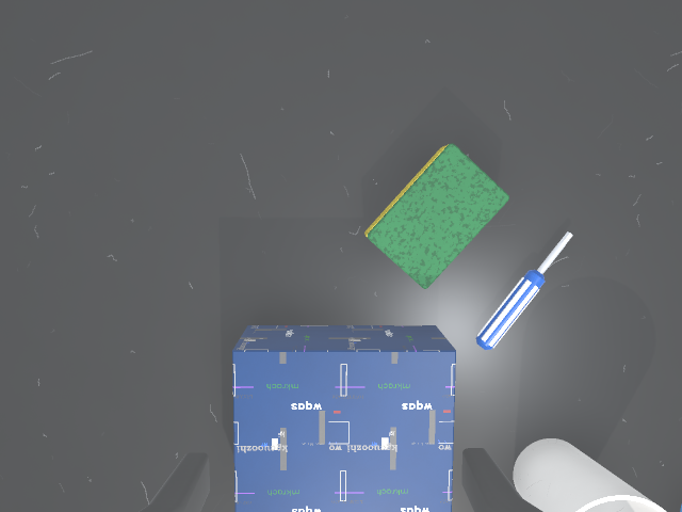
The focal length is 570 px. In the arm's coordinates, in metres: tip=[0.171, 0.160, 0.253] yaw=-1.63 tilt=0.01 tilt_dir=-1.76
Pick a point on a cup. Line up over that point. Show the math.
Cup: pixel (572, 481)
Spot straight below the gripper: (331, 286)
Gap right in the image ≈ 0.156 m
Gap up in the image ≈ -0.120 m
Image right, in the arm's axes = (cos(yaw), sin(yaw)) = (cos(-1.63), sin(-1.63)) = (-0.059, -0.998)
Image up, in the arm's axes = (-sin(yaw), cos(yaw)) = (0.998, -0.059)
Move = gap right · image right + gap up · image up = 0.156 · (-0.059, -0.998) + (-0.120) · (0.998, -0.059) = (-0.129, -0.149) m
Goal = tip + move = (0.171, 0.160) + (-0.129, -0.149) = (0.042, 0.011) m
Length of the move = √((-0.129)² + (-0.149)²) = 0.197 m
Lined up to begin with (within 0.02 m)? 0.197 ≥ 0.02, so no
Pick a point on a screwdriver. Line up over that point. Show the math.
Screwdriver: pixel (517, 301)
Spot straight below the gripper: (331, 286)
Gap right in the image ≈ 0.139 m
Gap up in the image ≈ -0.012 m
Image right, in the arm's axes = (cos(yaw), sin(yaw)) = (cos(-1.63), sin(-1.63)) = (-0.059, -0.998)
Image up, in the arm's axes = (-sin(yaw), cos(yaw)) = (0.998, -0.059)
Move = gap right · image right + gap up · image up = 0.139 · (-0.059, -0.998) + (-0.012) · (0.998, -0.059) = (-0.020, -0.138) m
Goal = tip + move = (0.171, 0.160) + (-0.020, -0.138) = (0.151, 0.022) m
Length of the move = √((-0.020)² + (-0.138)²) = 0.139 m
Lined up to begin with (within 0.02 m)? 0.139 ≥ 0.02, so no
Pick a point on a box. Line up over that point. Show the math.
Box: pixel (343, 418)
Spot straight below the gripper: (331, 286)
Gap right in the image ≈ 0.007 m
Gap up in the image ≈ -0.077 m
Image right, in the arm's axes = (cos(yaw), sin(yaw)) = (cos(-1.63), sin(-1.63)) = (-0.059, -0.998)
Image up, in the arm's axes = (-sin(yaw), cos(yaw)) = (0.998, -0.059)
Move = gap right · image right + gap up · image up = 0.007 · (-0.059, -0.998) + (-0.077) · (0.998, -0.059) = (-0.077, -0.002) m
Goal = tip + move = (0.171, 0.160) + (-0.077, -0.002) = (0.094, 0.158) m
Length of the move = √((-0.077)² + (-0.002)²) = 0.077 m
Lined up to begin with (within 0.02 m)? 0.077 ≥ 0.02, so no
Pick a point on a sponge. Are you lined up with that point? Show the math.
Sponge: pixel (437, 214)
Spot straight below the gripper: (331, 286)
Gap right in the image ≈ 0.076 m
Gap up in the image ≈ 0.055 m
Image right, in the arm's axes = (cos(yaw), sin(yaw)) = (cos(-1.63), sin(-1.63)) = (-0.059, -0.998)
Image up, in the arm's axes = (-sin(yaw), cos(yaw)) = (0.998, -0.059)
Move = gap right · image right + gap up · image up = 0.076 · (-0.059, -0.998) + 0.055 · (0.998, -0.059) = (0.050, -0.079) m
Goal = tip + move = (0.171, 0.160) + (0.050, -0.079) = (0.221, 0.081) m
Length of the move = √(0.050² + (-0.079)²) = 0.093 m
Lined up (within 0.02 m)? 0.093 ≥ 0.02, so no
